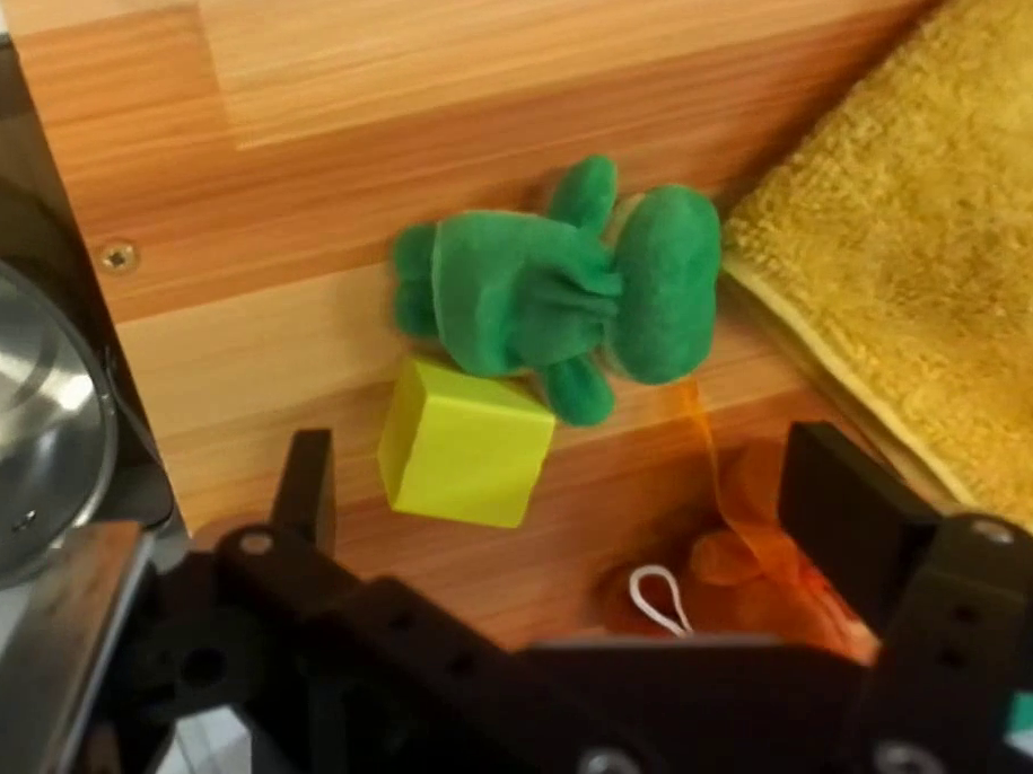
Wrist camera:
Is the smooth-faced yellow block at (469, 425) too wide for the fingers, given they open to 0.02m? (yes/no)
Answer: Yes.
For the smooth-faced yellow block at (469, 425) to reach the location of the green plush toy at (534, 290), what distances along the camera's left/right, up/down and forward/back are needed? (Unit: metres) Count right and down and forward as positive.
Answer: +0.014, -0.029, -0.004
